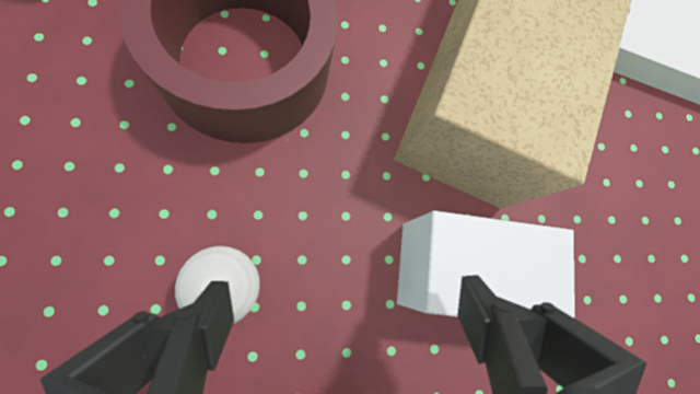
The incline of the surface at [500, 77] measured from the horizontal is 0°.
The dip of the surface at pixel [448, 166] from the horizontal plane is 90°.
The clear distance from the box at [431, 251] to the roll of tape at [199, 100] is 8.6 centimeters.
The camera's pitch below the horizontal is 76°.
